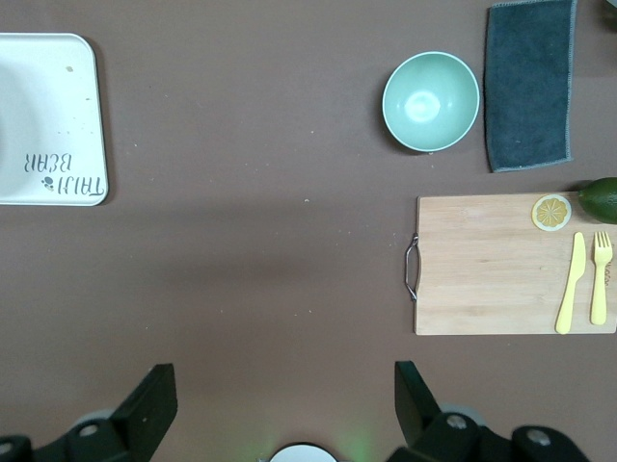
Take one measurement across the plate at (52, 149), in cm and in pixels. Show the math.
Physical size ≈ 26.9 cm
Edges: (53, 34), (53, 204)
Size in the image = 204 − 34 = 170 px
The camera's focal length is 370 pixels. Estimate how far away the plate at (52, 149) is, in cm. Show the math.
Depth = focal length × physical size / size in the image = 370 × 26.9 / 170 = 58.5 cm
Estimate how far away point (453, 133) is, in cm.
54.1
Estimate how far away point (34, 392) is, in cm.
72.0
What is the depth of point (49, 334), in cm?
69.0
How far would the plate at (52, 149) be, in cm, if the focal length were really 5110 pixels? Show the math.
Depth = focal length × physical size / size in the image = 5110 × 26.9 / 170 = 808.6 cm
